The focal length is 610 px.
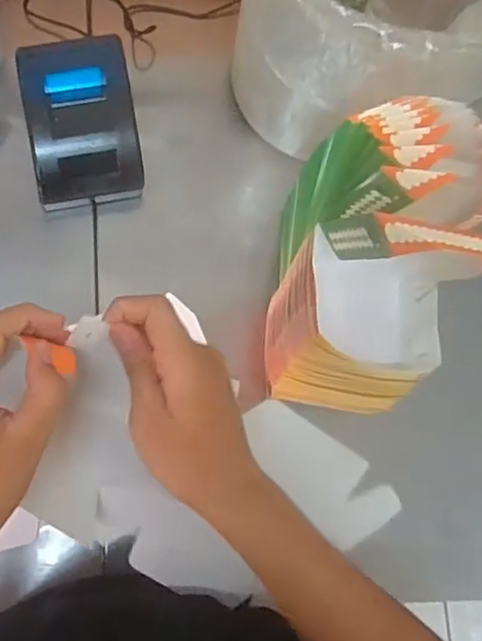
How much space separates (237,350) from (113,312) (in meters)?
0.539

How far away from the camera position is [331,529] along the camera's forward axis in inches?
18.66

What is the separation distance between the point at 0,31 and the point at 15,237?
26.2 cm

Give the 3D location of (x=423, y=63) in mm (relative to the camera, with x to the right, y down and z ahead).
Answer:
(127, -189, 484)

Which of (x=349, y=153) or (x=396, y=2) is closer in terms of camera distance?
(x=349, y=153)

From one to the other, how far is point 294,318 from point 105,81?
1.009ft

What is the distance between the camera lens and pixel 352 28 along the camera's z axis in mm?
481

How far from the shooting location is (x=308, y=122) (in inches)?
25.45

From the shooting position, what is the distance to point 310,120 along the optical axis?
64.3 cm

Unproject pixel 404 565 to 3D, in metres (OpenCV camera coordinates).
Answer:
(0.326, 0.516, 1.375)

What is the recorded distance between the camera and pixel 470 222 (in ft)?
1.615

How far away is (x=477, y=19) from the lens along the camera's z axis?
58.3 centimetres

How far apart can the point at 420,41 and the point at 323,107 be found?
0.147 m

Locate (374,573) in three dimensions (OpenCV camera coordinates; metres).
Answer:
(0.271, 0.546, 1.399)

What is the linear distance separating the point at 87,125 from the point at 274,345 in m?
0.285

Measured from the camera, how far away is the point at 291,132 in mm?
669

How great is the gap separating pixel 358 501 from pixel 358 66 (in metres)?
0.336

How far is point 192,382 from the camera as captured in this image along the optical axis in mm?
354

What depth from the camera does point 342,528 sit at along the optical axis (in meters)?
0.474
